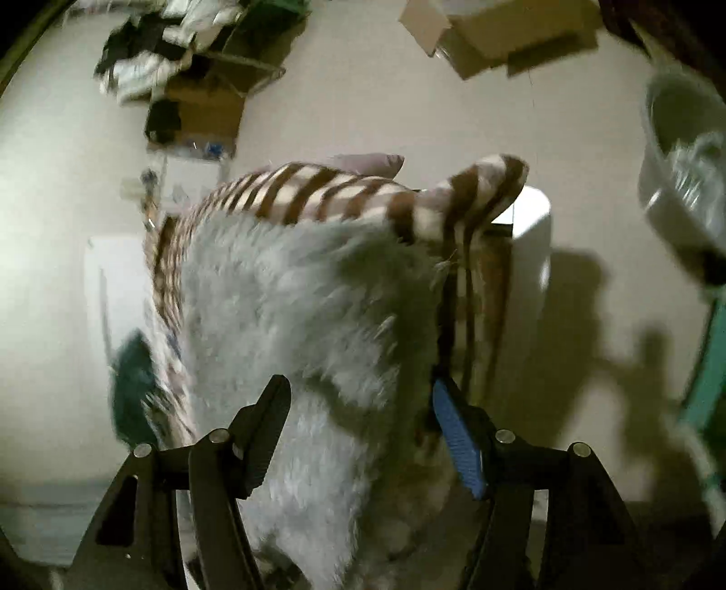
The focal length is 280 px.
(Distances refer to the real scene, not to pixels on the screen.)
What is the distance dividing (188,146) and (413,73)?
1363mm

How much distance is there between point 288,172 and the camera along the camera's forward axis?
8.13 inches

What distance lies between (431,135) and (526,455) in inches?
26.97

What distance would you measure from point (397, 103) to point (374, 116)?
0.285 feet

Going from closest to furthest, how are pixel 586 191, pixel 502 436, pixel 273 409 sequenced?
pixel 502 436 < pixel 273 409 < pixel 586 191

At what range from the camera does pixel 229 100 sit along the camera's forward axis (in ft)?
4.131

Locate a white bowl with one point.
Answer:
(685, 172)

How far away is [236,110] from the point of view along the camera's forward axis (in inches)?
52.07

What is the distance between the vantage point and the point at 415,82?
56.1 cm

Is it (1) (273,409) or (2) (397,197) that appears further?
(2) (397,197)

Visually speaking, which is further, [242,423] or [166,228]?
[166,228]

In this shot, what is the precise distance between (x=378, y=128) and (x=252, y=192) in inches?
24.31

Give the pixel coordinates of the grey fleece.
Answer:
(299,317)

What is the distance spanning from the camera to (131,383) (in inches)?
40.02

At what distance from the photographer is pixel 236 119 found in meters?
1.342

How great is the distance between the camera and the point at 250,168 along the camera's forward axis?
3.970 feet

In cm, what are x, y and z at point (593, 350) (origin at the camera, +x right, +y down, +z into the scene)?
(39.7, 7.2, 35.6)

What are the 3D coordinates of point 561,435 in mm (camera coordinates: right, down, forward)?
(375, 241, 386)

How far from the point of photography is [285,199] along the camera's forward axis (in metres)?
0.192
